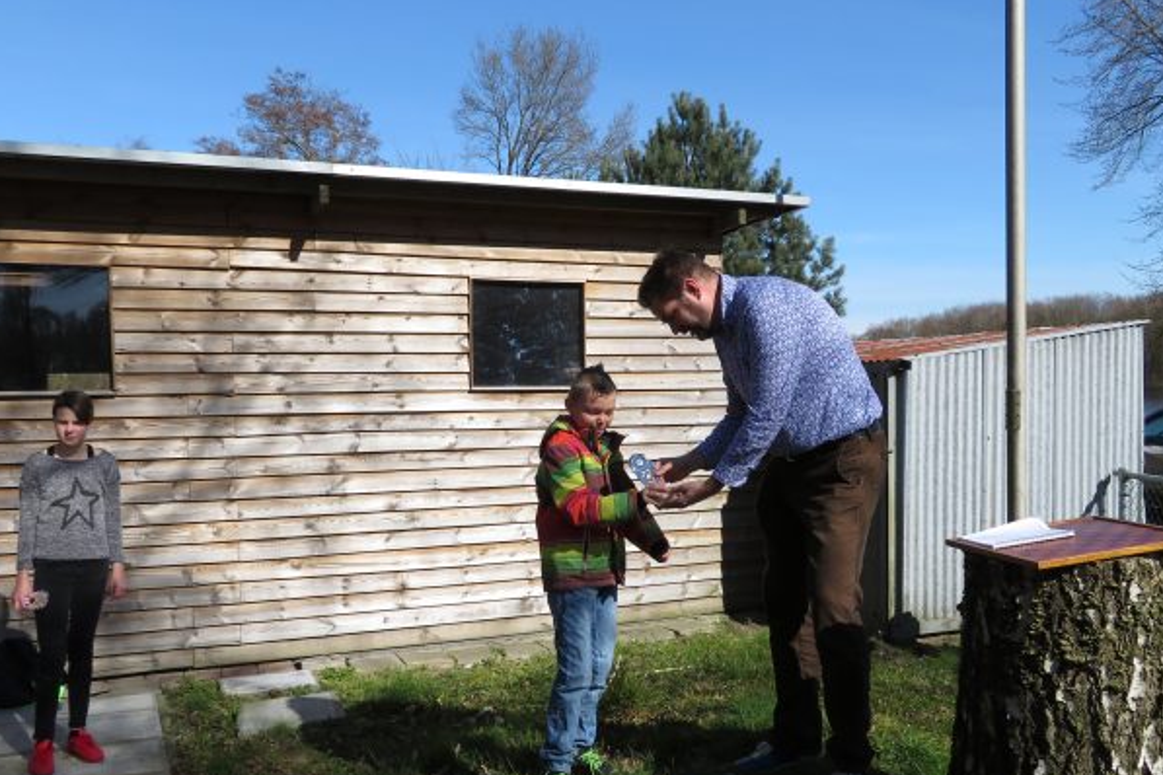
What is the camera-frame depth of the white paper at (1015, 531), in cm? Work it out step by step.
Opposite edges: (957, 538), (1074, 531)
True size parallel to the image plane ≈ 33.7 cm
Size in the image = √((1074 - 957)² + (538 - 531)²) = 117 px
Focal length ≈ 980 px
Depth = focal length · true size / size in the image = 980 · 33.7 / 117 = 282.3 cm
